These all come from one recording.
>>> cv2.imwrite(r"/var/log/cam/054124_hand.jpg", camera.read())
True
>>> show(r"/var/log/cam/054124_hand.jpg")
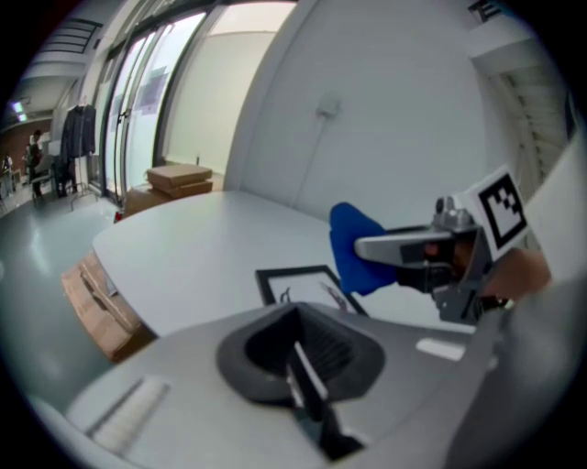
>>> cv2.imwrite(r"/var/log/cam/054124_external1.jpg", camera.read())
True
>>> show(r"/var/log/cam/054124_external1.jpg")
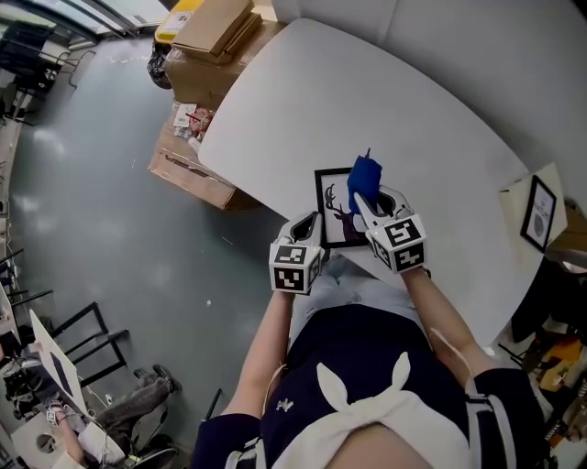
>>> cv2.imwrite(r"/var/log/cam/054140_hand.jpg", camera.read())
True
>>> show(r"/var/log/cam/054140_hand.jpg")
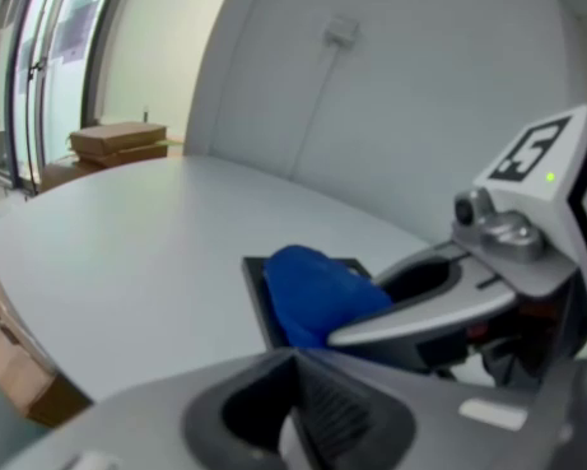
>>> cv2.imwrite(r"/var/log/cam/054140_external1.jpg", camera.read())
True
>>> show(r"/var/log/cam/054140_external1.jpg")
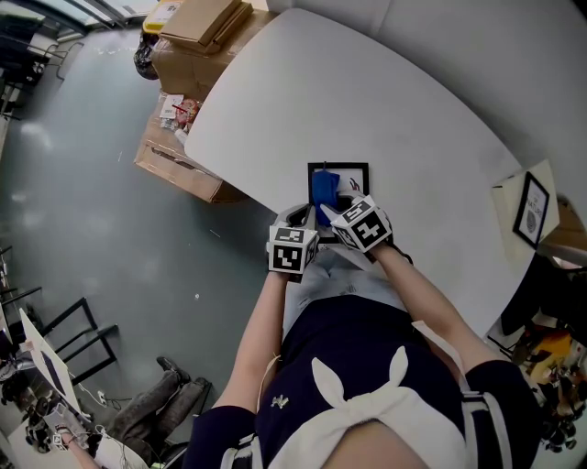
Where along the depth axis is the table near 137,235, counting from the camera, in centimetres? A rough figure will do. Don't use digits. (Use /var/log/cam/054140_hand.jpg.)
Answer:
seventeen centimetres
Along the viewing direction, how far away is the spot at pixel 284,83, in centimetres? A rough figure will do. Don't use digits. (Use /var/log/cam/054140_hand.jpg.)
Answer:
forty-nine centimetres
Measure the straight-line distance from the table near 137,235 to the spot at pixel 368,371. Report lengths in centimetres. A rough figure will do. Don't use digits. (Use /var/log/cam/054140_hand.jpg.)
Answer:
twenty-three centimetres
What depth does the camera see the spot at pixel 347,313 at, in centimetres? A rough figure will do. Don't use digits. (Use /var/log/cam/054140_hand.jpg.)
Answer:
ten centimetres
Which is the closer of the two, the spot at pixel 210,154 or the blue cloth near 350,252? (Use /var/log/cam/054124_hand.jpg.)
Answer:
the blue cloth near 350,252
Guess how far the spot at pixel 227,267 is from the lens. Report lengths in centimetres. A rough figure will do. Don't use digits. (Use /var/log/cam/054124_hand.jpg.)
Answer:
twenty-one centimetres
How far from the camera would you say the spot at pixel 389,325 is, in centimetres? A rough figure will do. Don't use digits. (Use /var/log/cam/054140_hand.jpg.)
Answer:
eight centimetres
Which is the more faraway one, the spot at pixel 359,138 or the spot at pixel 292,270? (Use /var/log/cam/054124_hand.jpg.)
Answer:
the spot at pixel 359,138
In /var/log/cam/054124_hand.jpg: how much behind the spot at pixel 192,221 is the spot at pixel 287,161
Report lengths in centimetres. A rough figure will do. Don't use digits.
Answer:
twenty-nine centimetres
